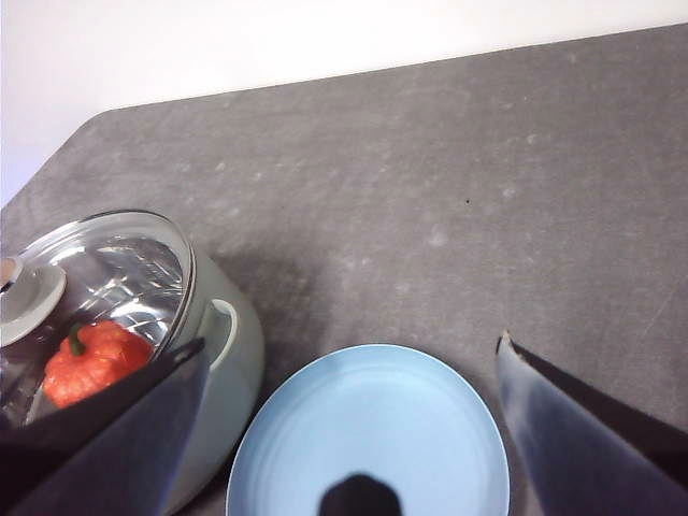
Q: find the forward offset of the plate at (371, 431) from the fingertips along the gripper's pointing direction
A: About 183 mm.
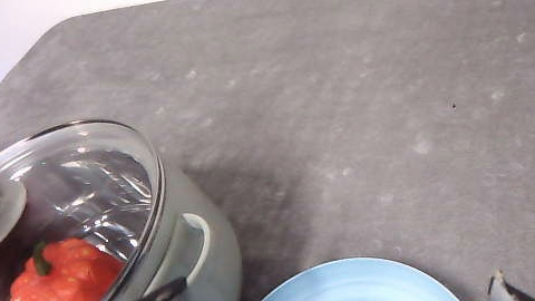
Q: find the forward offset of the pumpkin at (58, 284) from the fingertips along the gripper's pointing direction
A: About 197 mm.
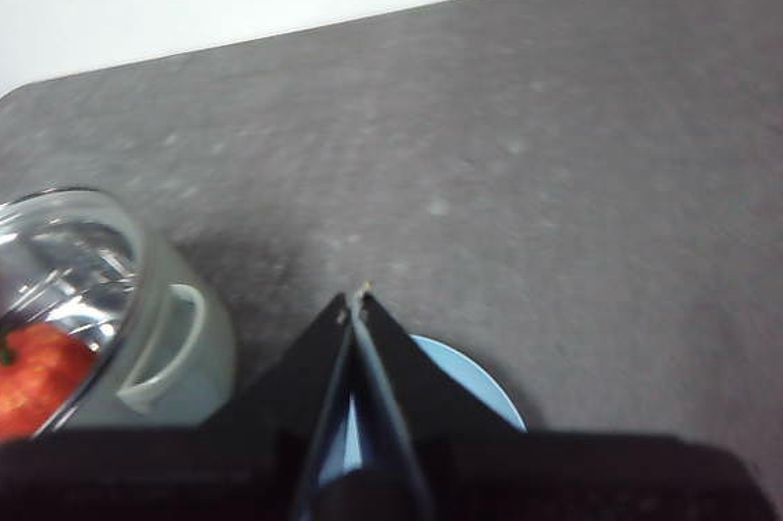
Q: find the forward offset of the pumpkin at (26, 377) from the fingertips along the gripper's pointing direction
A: About 198 mm.
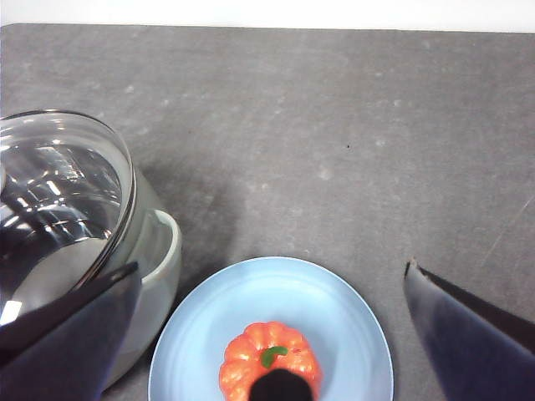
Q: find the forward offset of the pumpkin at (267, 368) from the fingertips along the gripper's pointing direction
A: About 97 mm.
